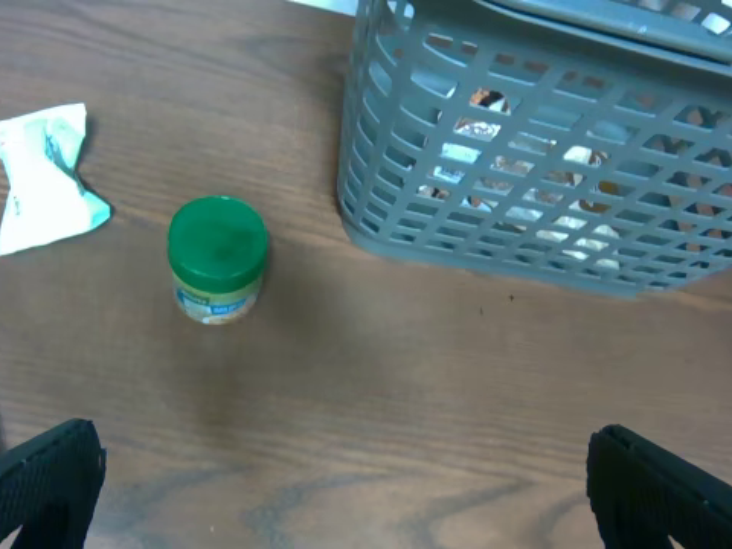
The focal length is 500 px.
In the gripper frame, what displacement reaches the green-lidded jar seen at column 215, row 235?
left: 87 mm, then down: 50 mm, then forward: 238 mm
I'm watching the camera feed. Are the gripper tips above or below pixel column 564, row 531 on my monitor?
above
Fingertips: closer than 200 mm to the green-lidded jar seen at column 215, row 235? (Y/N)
N
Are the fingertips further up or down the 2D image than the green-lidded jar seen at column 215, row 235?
down
